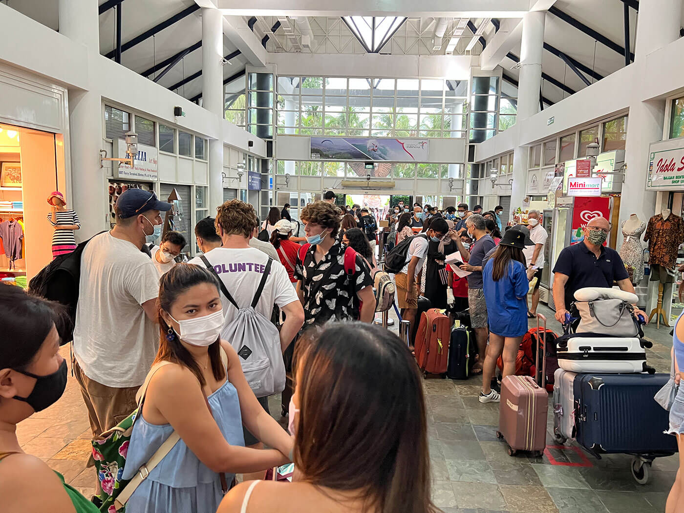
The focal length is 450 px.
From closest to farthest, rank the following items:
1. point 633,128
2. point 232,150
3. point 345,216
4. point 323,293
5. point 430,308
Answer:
point 323,293
point 430,308
point 345,216
point 633,128
point 232,150

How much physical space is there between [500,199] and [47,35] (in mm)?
15964

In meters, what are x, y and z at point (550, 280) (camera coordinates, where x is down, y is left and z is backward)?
(0.50, -4.35, -9.45)

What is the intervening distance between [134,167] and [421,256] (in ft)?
22.4

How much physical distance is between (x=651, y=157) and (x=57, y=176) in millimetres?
9758

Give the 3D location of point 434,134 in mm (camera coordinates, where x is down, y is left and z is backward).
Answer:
(-5778, -4348, -21453)

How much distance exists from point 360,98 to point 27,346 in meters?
21.7

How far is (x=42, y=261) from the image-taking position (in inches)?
299

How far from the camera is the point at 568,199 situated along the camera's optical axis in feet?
28.6

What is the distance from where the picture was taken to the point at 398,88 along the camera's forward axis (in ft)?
69.4

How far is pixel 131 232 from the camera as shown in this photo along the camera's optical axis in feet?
8.57

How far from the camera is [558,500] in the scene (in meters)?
2.96

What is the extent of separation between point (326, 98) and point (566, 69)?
1013 cm

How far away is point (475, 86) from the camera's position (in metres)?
20.5

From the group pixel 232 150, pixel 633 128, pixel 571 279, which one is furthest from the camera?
pixel 232 150

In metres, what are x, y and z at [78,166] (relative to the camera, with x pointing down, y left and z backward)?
(-1.51, 4.41, -7.60)

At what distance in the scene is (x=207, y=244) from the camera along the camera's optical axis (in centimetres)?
388

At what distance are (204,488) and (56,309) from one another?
2.61 ft

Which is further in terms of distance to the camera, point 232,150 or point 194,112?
point 232,150

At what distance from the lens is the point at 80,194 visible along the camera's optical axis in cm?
764

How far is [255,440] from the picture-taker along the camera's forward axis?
2.35 m

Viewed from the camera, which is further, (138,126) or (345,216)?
(138,126)
